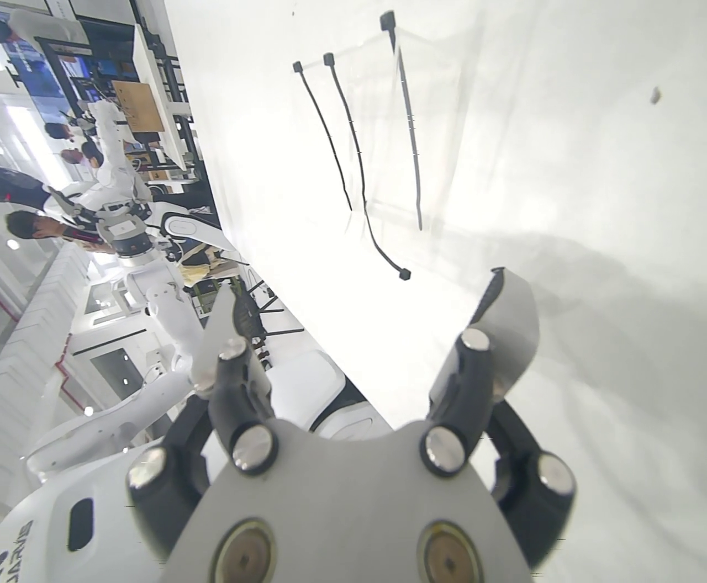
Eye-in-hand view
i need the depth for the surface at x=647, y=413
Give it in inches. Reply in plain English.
Measured from the camera, the surface at x=647, y=413 is 4.0 in away.
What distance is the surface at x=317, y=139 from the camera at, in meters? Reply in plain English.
From the lens, the surface at x=317, y=139 is about 0.220 m away.
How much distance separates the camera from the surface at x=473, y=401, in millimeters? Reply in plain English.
The depth of the surface at x=473, y=401 is 65 mm.
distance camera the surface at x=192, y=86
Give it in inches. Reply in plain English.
The surface at x=192, y=86 has a depth from the camera of 19.8 in.
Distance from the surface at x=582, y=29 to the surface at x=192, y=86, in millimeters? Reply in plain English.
The vector from the surface at x=192, y=86 to the surface at x=582, y=29 has a length of 667 mm.
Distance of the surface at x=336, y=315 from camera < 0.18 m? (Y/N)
N
